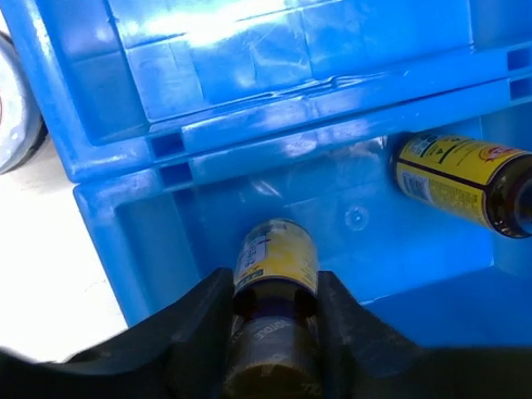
Prompt: distance from fingertips to the slim bottle at pixel <513, 191>?
Response: ~101 mm.

Prompt: How far past the fingertips, in the pointing direction, is the blue plastic three-compartment bin at pixel <216, 99>?
Response: ~134 mm.

Prompt: Which way, and how far, should the hand shift sideways to be centered on the blue plastic three-compartment bin at pixel <216, 99>?
Response: 38 mm to the left.

